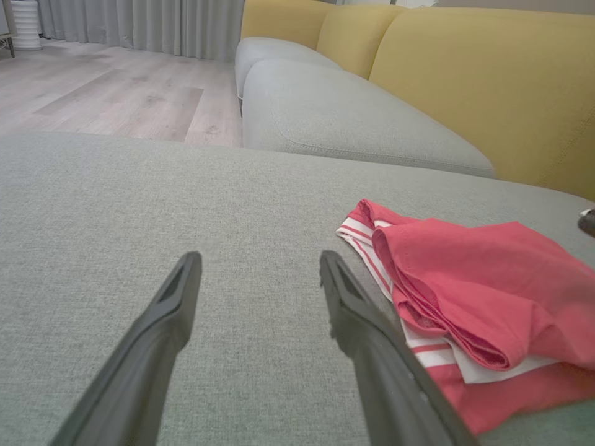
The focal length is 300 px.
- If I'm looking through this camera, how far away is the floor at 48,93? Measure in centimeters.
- The floor at 48,93 sits about 149 centimeters away.
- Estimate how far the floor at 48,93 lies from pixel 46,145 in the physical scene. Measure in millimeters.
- roughly 1689 millimeters
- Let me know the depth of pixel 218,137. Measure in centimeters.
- Roughly 145 centimeters.
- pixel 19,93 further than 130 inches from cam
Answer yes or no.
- no
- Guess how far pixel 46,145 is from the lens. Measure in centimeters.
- Close to 33 centimeters.
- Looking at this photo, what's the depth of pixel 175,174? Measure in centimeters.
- 32 centimeters, roughly.
